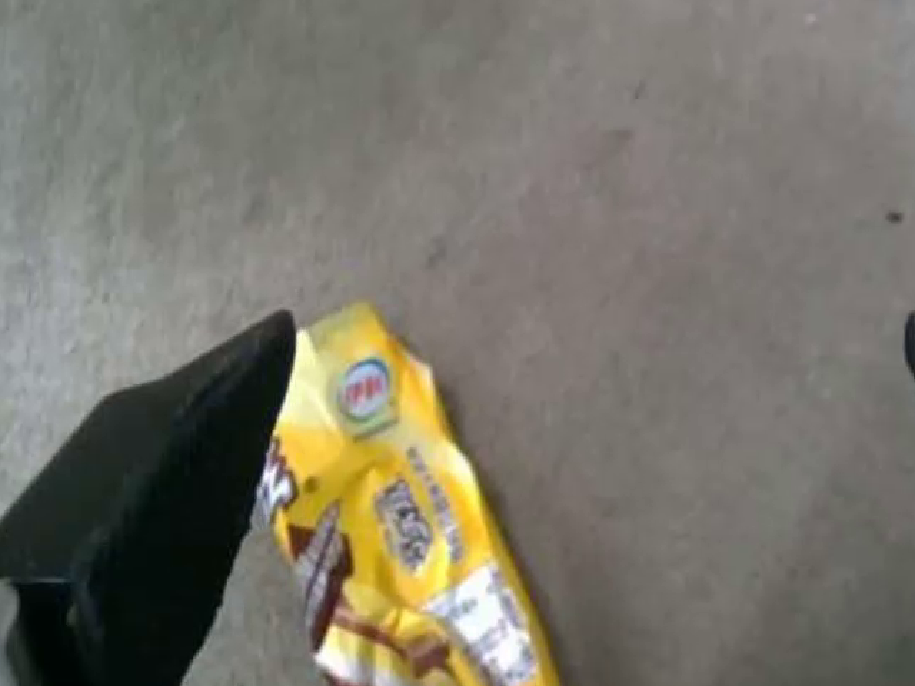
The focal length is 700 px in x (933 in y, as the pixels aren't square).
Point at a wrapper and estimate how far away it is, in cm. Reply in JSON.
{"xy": [406, 558], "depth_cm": 23.9}
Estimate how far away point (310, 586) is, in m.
0.220
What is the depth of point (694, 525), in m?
0.246
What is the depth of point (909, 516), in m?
0.248
